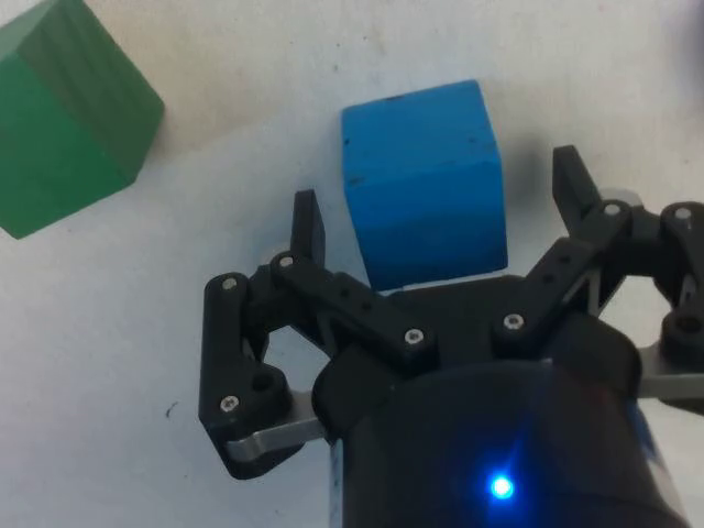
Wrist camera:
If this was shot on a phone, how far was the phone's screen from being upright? about 48°
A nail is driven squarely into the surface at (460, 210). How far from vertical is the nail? about 1°
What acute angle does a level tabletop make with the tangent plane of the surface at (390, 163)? about 88°
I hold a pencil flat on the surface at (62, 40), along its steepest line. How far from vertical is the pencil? about 2°
